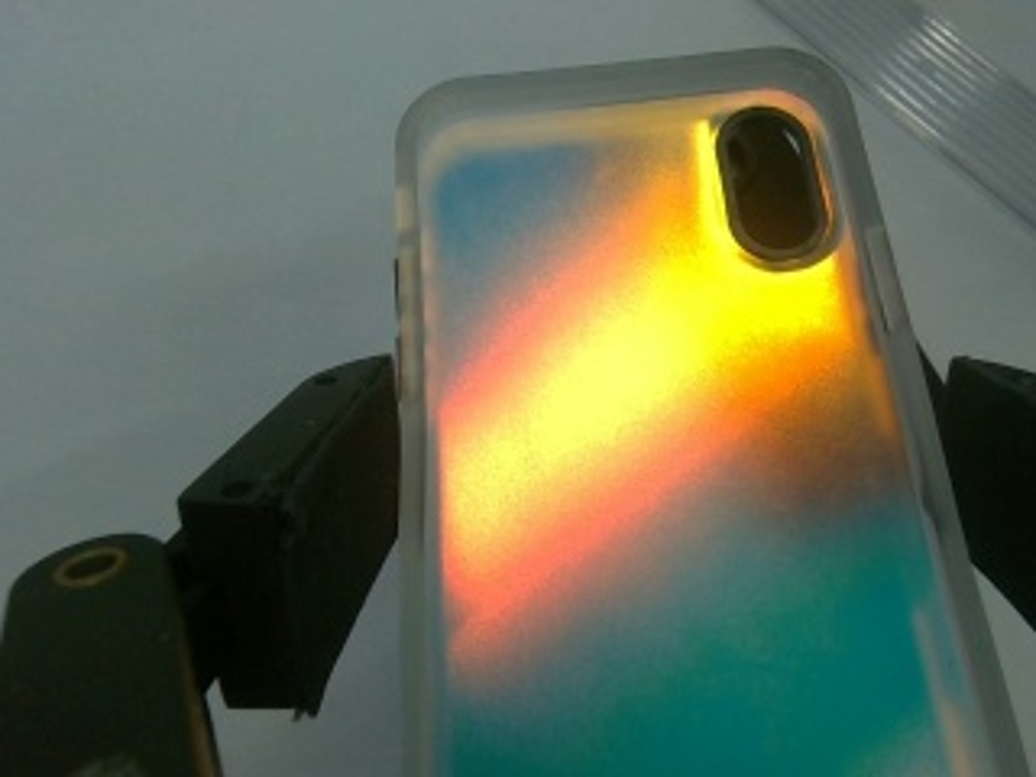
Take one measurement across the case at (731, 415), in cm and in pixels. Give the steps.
True size ~ 6.5 cm
Endpoints: (404, 420), (931, 412)
Apparent size = sqrt((931 - 404)**2 + (420 - 412)**2) = 527 px
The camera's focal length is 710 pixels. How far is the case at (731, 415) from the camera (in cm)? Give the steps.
Distance from the camera = focal length * true size / apparent size = 710 * 6.5 / 527 = 8.8 cm
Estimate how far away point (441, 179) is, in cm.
9.7
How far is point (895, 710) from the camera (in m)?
0.08
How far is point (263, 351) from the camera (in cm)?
18.2
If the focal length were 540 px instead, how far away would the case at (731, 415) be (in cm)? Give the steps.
Distance from the camera = focal length * true size / apparent size = 540 * 6.5 / 527 = 6.7 cm
